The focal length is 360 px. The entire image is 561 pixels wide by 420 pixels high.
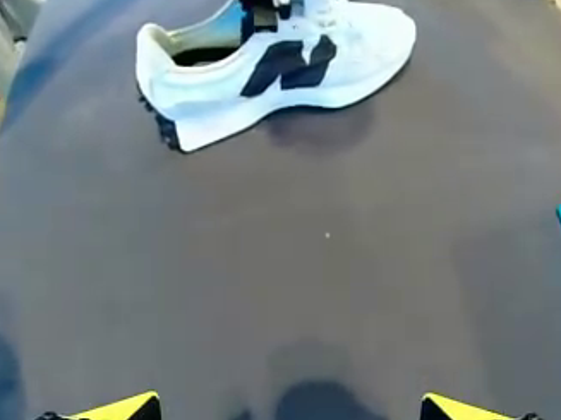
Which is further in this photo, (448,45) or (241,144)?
(448,45)

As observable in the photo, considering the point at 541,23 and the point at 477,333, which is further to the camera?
the point at 541,23

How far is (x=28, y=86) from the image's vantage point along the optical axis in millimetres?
442

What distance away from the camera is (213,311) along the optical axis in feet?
0.928

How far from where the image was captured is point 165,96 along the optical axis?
11.42 inches

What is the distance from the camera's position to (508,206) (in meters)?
0.301

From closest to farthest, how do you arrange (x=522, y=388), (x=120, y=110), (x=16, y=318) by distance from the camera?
(x=522, y=388) → (x=16, y=318) → (x=120, y=110)

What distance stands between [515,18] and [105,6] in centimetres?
67.0

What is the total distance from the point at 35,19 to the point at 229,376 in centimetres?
77.1

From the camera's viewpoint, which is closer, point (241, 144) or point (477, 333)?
point (477, 333)

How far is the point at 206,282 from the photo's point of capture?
29.3cm

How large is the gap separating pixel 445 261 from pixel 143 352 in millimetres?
270

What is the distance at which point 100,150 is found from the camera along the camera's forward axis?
0.365 meters

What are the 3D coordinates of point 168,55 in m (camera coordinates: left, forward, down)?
(0.092, 0.274, -0.132)

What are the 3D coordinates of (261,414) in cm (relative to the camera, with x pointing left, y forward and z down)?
(1.6, 24.6, 15.6)

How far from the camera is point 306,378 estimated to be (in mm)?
255

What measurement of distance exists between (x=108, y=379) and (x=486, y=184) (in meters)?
0.394

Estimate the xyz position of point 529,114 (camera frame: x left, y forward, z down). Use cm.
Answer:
(-29.1, 34.7, -12.8)

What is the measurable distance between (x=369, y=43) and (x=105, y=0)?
48.9 centimetres

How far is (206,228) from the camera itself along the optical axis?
0.313 metres

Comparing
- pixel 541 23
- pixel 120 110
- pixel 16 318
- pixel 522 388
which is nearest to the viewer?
pixel 522 388

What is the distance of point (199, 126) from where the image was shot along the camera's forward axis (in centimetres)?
33.0

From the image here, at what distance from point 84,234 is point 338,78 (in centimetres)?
28.9
